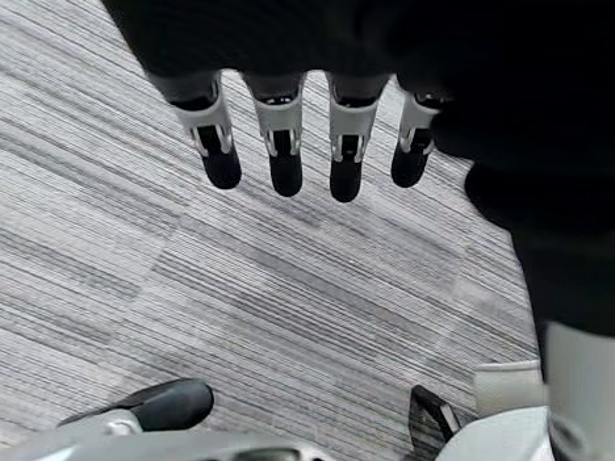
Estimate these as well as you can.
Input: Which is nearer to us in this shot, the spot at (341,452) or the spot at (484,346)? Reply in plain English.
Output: Between the spot at (341,452) and the spot at (484,346), the one closer to the camera is the spot at (341,452).
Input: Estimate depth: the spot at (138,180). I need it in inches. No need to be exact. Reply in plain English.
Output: The camera is separated from the spot at (138,180) by 25 inches.
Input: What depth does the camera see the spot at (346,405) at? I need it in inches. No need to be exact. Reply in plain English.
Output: From where the picture was taken, the spot at (346,405) is about 23 inches away.
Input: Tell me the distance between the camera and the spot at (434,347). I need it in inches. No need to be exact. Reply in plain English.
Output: From the look of it, the spot at (434,347) is 26 inches from the camera.
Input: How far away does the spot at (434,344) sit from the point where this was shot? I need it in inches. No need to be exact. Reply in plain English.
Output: Relative to the camera, the spot at (434,344) sits at a depth of 26 inches.
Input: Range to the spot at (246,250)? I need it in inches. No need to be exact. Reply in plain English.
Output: The distance between the lens and the spot at (246,250) is 25 inches.
